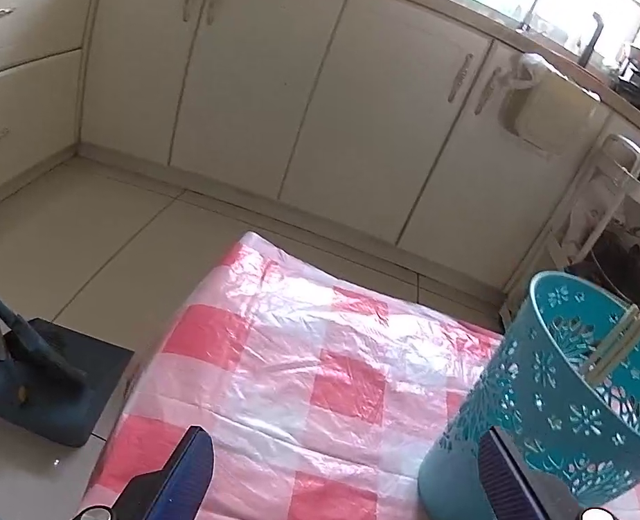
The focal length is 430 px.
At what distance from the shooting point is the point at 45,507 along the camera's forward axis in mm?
481

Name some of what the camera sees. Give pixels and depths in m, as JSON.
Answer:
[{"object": "teal perforated basket", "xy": [561, 424], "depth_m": 0.157}, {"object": "red-and-white checked tablecloth", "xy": [317, 424], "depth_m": 0.277}]

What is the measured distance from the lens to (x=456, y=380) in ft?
1.17

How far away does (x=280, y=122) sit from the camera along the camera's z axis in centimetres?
113.1

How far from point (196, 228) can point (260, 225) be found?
19.4cm

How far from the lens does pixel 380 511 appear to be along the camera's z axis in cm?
23.6

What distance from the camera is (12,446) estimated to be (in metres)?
0.53

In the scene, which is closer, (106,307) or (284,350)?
(284,350)

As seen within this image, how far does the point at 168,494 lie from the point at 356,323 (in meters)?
0.30

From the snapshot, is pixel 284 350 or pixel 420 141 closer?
pixel 284 350

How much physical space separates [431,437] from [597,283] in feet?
2.85

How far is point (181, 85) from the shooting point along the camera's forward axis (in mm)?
1113

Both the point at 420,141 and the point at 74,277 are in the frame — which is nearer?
the point at 74,277

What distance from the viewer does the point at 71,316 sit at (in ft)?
2.64

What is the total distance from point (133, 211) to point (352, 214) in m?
0.64

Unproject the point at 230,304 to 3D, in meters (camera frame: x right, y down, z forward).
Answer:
(-0.073, 0.035, 0.339)

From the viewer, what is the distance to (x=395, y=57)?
38.51 inches

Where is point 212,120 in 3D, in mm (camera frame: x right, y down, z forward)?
(-306, -407, 1157)
